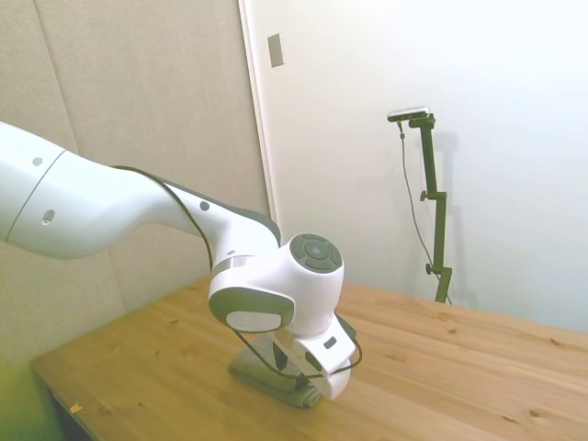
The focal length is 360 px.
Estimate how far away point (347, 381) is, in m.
0.552
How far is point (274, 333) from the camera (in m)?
0.615
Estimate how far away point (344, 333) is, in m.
0.534
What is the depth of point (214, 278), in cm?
46.7
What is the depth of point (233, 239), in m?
0.499
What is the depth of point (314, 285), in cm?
43.8
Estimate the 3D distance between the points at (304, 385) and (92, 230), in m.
0.442
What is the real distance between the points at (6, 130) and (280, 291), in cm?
32.5
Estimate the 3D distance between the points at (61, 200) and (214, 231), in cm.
21.5
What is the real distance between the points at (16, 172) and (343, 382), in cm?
48.2
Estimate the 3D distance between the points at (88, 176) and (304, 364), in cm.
41.2
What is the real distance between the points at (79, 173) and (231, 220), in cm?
20.8
